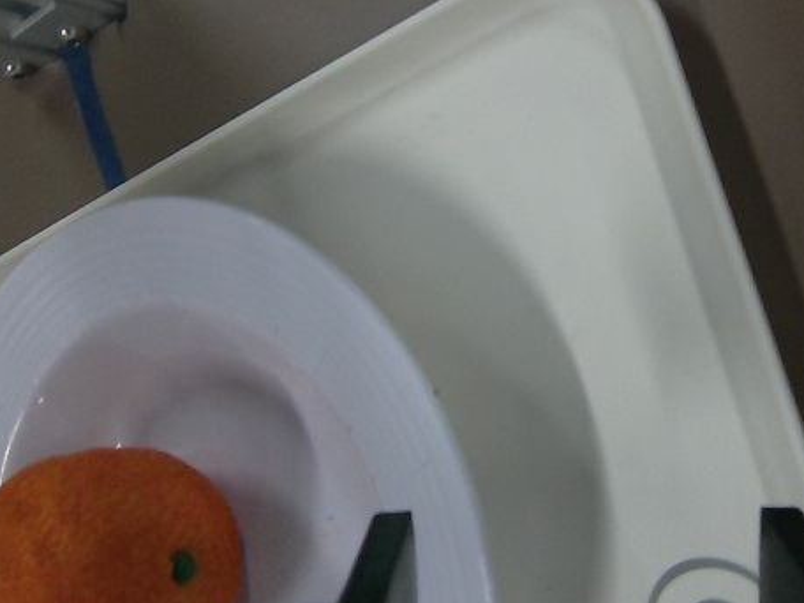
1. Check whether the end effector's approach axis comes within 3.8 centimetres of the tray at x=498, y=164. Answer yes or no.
no
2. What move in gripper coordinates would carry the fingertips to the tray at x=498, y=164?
left by 1.9 centimetres, up by 7.4 centimetres and forward by 7.3 centimetres
